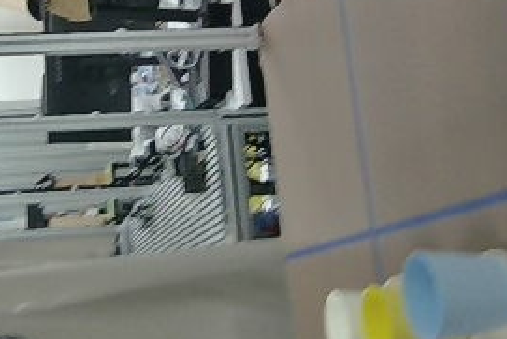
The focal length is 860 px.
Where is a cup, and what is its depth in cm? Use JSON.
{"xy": [463, 294], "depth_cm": 71.7}
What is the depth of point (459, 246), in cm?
86.1
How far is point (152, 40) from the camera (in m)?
1.512
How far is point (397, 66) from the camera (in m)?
0.986
